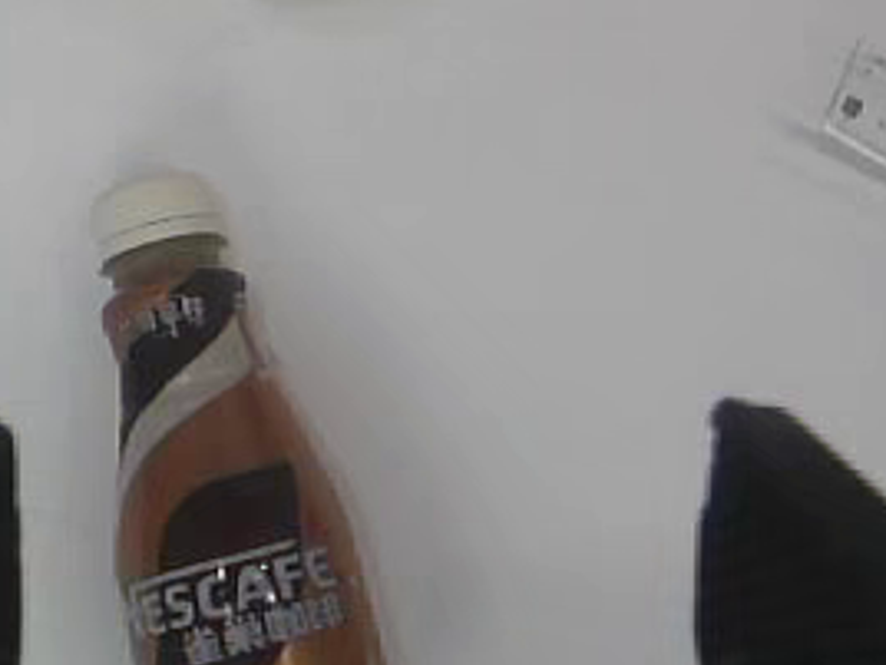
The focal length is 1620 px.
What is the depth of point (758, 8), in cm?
45.8
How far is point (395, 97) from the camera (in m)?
0.447
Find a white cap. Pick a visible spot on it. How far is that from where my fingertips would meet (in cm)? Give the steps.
Where the fingertips would meet: pixel (360, 526), depth ≈ 12.0 cm
White cap: pixel (170, 203), depth ≈ 41.0 cm
Ahead = object depth - fingertip depth = 41.0 - 12.0 = 29.0 cm
Right of the fingertips ≈ -4.3 cm
Down from the fingertips ≈ -0.5 cm
Distance = sqrt(ahead^2 + right^2 + down^2) = sqrt(29.0^2 + (-4.3)^2 + (-0.5)^2) = 29.3 cm
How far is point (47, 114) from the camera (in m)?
0.440
